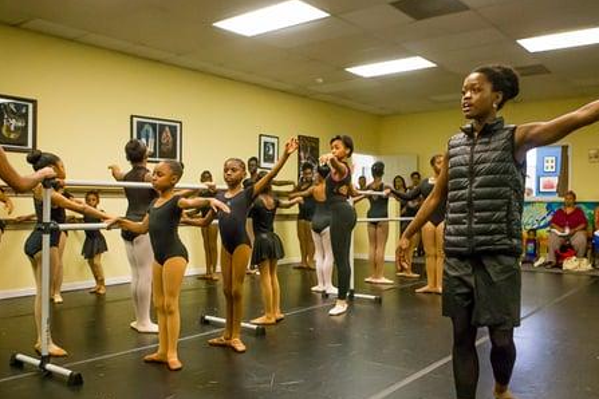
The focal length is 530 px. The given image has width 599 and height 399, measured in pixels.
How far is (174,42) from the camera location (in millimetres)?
6204

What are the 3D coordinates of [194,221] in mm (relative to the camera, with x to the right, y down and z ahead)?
(-681, 147, 3524)

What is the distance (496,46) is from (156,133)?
4.32m

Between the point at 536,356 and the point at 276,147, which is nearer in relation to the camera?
the point at 536,356

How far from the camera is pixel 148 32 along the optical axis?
19.3 ft

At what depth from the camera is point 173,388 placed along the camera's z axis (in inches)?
105

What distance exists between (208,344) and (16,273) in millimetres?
3141

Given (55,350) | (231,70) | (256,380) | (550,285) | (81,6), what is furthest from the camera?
(231,70)

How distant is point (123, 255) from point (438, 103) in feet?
20.4

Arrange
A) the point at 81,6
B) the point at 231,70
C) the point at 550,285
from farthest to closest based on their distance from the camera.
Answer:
the point at 231,70, the point at 550,285, the point at 81,6

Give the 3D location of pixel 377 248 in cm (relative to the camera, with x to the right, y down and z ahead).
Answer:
(95, 60, 636)

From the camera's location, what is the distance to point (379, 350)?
335 cm

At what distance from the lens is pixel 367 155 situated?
35.8 feet

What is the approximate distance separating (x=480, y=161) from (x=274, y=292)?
99.3 inches

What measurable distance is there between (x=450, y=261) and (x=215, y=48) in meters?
5.12

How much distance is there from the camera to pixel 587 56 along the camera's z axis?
652 cm

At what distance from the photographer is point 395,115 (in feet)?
36.3

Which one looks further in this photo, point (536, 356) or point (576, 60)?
point (576, 60)

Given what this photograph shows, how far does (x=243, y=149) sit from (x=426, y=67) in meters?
2.94

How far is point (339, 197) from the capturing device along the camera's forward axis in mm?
4386

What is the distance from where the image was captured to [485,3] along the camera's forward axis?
4.85 m

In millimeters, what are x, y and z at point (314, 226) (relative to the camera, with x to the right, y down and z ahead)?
(151, 277, 5289)
